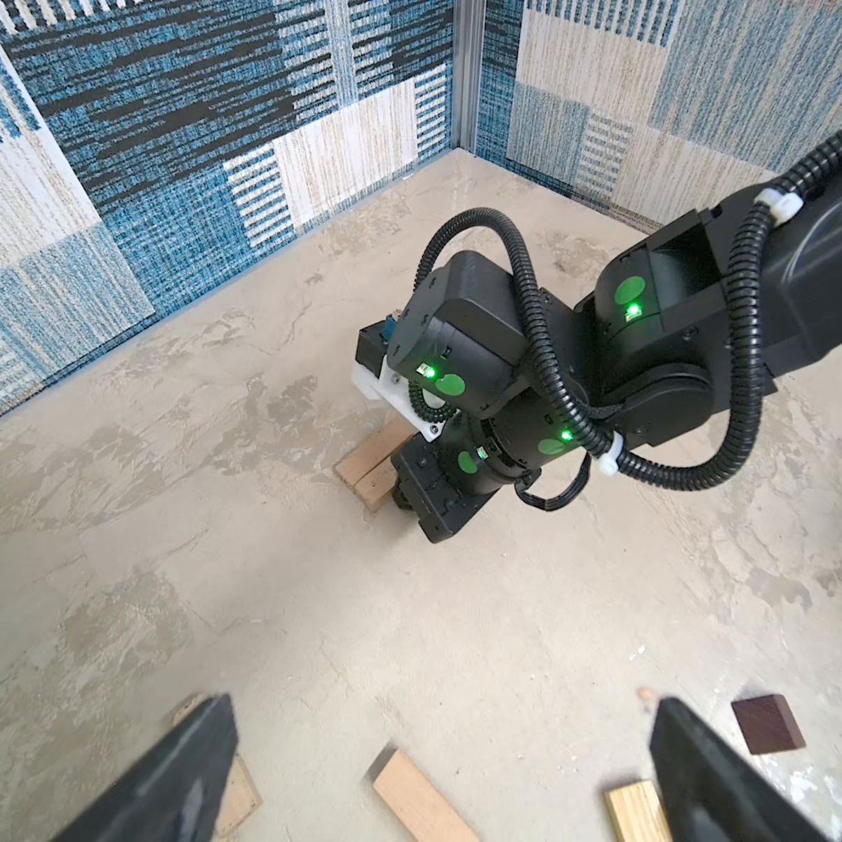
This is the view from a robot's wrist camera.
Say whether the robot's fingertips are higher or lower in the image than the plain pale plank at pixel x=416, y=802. Higher
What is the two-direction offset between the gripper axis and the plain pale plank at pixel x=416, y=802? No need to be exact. Left: 14 millimetres; down: 245 millimetres
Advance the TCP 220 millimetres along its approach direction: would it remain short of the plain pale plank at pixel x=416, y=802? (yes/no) No
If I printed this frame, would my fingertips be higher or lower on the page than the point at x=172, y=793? Higher
